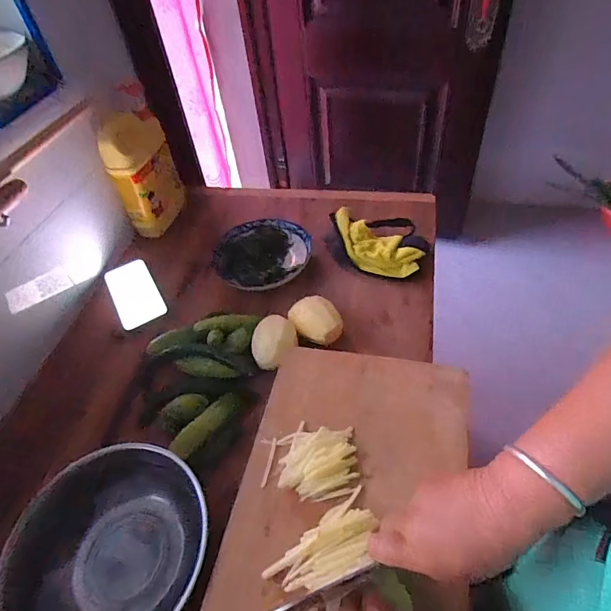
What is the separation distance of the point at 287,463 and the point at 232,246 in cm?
44.3

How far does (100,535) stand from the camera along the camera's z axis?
47.6 cm

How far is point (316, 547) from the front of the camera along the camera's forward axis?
39.9 centimetres

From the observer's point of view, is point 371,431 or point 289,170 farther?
point 289,170

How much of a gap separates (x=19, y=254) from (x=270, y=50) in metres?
1.163

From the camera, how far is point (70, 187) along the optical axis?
74.0 cm

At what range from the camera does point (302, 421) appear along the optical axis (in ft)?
1.649

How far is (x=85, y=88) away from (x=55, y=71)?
0.518ft

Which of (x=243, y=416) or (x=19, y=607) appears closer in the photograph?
(x=19, y=607)

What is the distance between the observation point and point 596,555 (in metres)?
0.311

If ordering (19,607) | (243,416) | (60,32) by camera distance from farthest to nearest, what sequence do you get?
(60,32)
(243,416)
(19,607)

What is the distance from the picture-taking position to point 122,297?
0.746 metres

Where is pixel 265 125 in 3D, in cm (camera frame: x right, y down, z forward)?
(-16.6, -75.1, 178.1)

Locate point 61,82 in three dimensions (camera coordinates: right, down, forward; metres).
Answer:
(-0.385, -0.351, 0.671)

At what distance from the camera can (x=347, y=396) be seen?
1.715 feet

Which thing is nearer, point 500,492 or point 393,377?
point 500,492

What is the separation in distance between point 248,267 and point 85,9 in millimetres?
515

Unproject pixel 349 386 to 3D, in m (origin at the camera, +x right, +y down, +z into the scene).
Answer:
(0.055, 0.100, 0.530)

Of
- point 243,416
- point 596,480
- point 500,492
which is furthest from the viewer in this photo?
point 243,416

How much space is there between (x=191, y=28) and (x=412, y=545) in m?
1.758

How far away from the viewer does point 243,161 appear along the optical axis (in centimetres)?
188.4

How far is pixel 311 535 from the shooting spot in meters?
0.406

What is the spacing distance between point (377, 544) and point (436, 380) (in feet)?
0.770
